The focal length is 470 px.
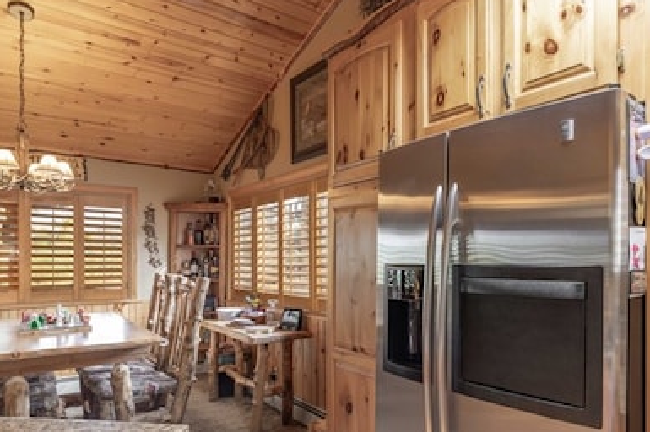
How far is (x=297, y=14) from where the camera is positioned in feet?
13.1

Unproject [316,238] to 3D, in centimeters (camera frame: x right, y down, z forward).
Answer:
(-5, 20, 385)

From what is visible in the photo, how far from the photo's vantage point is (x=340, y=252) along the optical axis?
221 cm

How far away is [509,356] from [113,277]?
16.6 ft

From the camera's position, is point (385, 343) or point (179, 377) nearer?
point (385, 343)

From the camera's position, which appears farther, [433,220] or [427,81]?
[427,81]

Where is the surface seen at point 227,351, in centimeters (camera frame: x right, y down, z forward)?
(-100, 144, 504)

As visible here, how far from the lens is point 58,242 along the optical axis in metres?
5.25

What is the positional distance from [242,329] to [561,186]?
308 centimetres

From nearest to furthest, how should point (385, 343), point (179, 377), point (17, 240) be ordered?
point (385, 343)
point (179, 377)
point (17, 240)

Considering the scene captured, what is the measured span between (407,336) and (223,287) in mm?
4222

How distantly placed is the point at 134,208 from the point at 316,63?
9.13 feet

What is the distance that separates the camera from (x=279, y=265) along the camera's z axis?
443 cm

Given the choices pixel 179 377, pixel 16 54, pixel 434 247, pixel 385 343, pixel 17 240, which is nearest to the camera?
pixel 434 247

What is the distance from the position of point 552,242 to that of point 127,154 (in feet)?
16.8

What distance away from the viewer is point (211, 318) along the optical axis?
16.7 feet

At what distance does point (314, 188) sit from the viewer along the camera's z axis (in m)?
3.93

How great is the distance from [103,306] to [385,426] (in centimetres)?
449

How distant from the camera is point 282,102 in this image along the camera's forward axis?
4.59 metres

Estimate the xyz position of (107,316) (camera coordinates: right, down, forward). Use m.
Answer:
(-1.82, 0.88, 4.32)

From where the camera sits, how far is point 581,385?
3.35 ft

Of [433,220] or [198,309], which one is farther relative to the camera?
[198,309]

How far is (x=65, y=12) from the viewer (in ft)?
12.3
